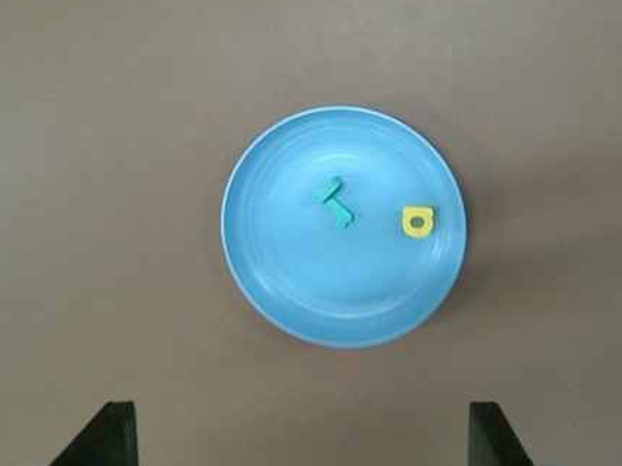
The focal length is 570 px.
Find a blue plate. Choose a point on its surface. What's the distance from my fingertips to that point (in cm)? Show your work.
Where the fingertips would meet: at (304, 413), depth ≈ 16.4 cm
Blue plate: at (321, 256), depth ≈ 47.8 cm
Forward = object depth − fingertip depth = 47.8 − 16.4 = 31.4 cm
Right of the fingertips ≈ -0.5 cm
Down from the fingertips ≈ -1.5 cm
Total distance = √(forward² + right² + down²) = √(31.4² + (-0.5)² + (-1.5)²) = 31.4 cm
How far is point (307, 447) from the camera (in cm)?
52.1
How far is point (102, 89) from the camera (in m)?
0.484
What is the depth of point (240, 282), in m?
0.469
